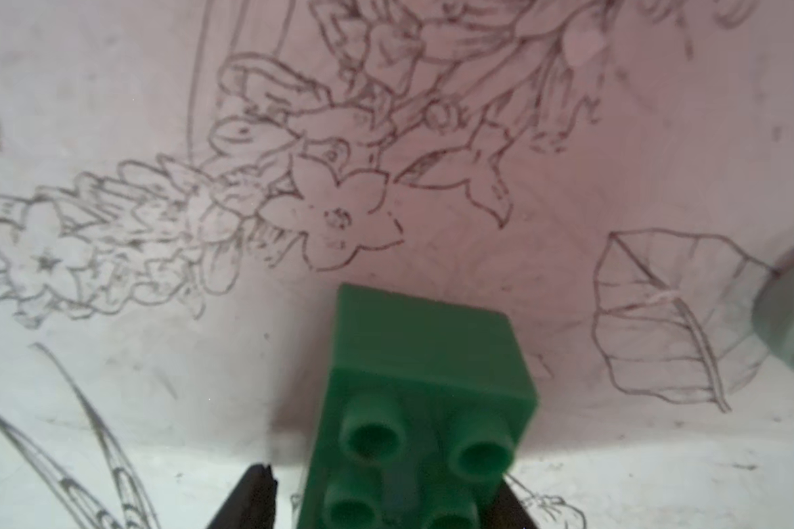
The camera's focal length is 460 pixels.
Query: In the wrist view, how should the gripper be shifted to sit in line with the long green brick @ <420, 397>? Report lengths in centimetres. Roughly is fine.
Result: Right: 1 cm; up: 4 cm.
